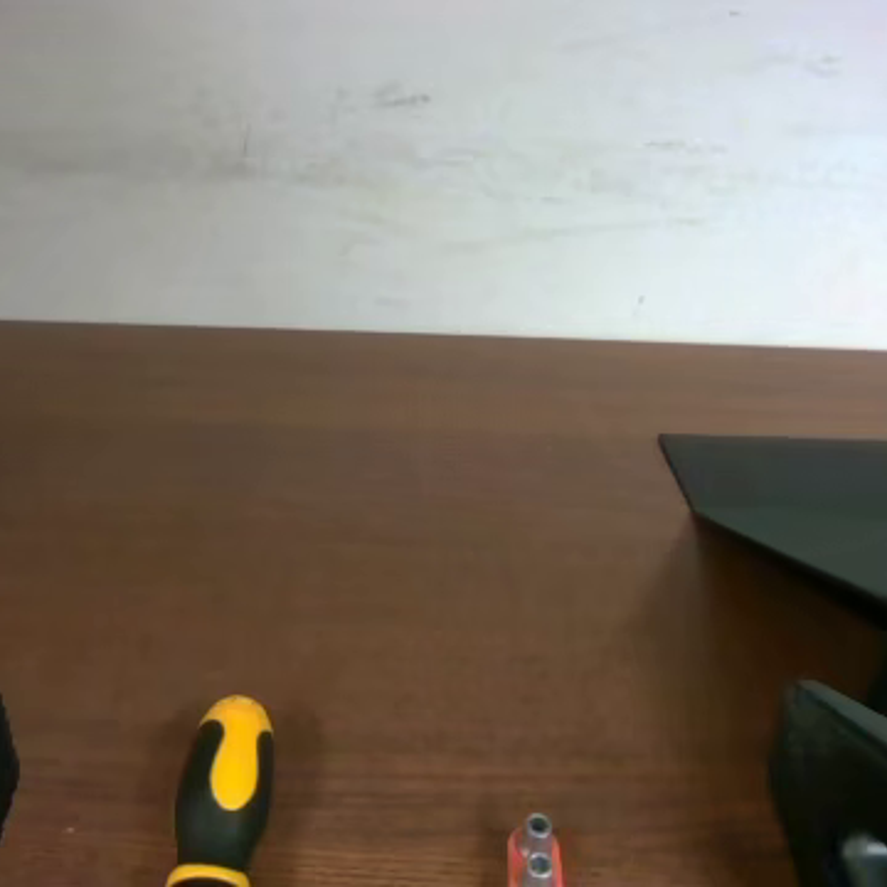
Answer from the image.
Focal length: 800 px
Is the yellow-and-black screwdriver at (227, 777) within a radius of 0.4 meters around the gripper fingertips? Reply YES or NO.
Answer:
YES
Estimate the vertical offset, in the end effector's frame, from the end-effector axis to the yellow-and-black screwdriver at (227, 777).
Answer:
down: 0.130 meters
